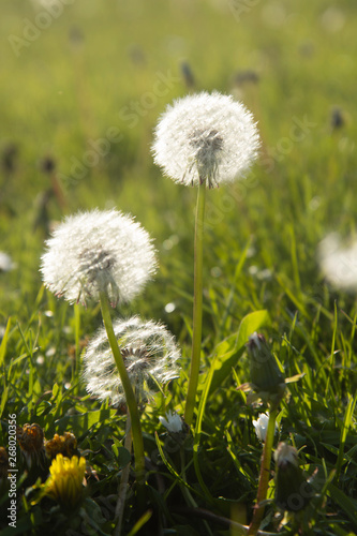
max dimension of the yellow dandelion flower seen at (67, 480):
0.02m.
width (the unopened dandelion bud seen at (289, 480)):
0.01m.
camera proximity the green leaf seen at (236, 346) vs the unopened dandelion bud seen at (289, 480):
The unopened dandelion bud.
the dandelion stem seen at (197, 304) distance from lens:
0.34m.
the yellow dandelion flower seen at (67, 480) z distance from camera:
0.30m.
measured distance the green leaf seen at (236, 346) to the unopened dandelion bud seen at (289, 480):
0.08m.
